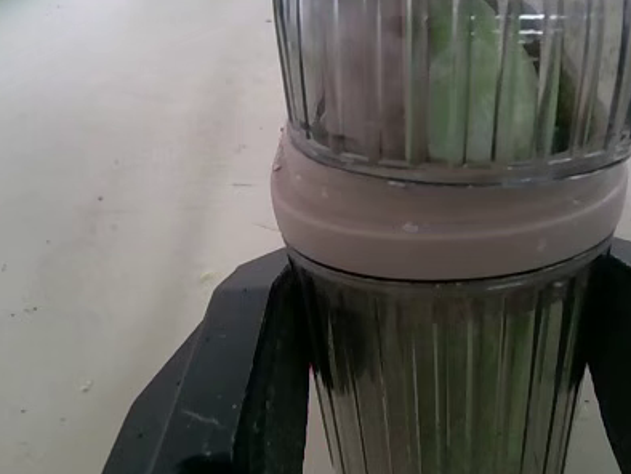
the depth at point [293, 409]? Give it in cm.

8.0

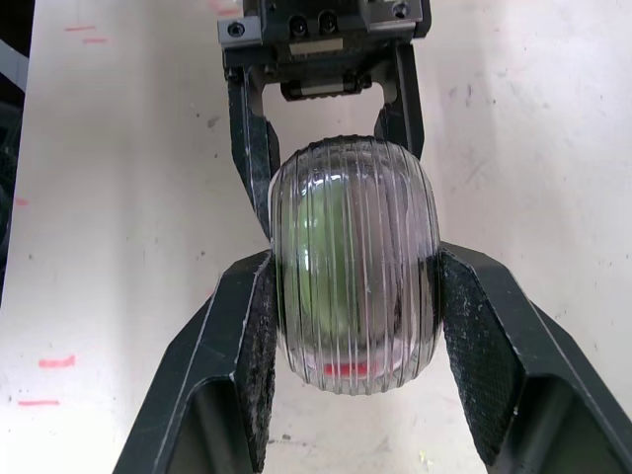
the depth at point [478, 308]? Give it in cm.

7.1

